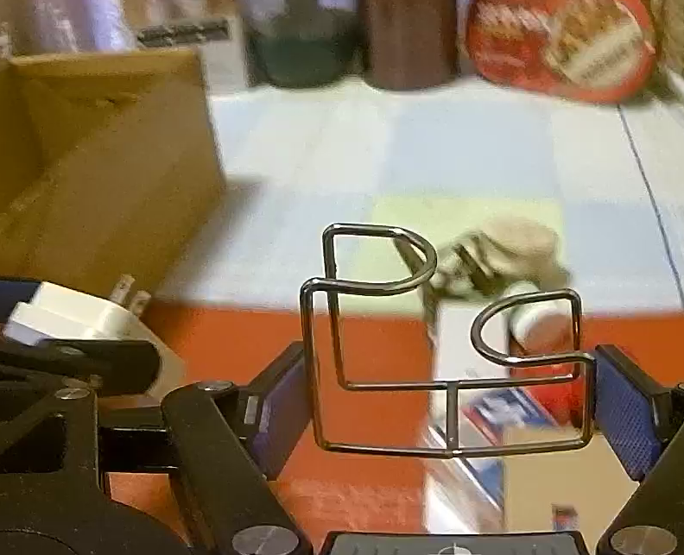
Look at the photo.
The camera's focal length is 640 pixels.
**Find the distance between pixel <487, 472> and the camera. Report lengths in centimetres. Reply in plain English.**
Looking through the camera, pixel <487, 472> is about 26.3 centimetres away.

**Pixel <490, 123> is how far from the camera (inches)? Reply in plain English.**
The z-distance from the camera to pixel <490, 123> is 23.2 inches.

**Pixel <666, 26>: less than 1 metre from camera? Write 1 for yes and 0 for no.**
1

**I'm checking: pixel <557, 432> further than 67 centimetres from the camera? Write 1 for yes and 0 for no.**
0

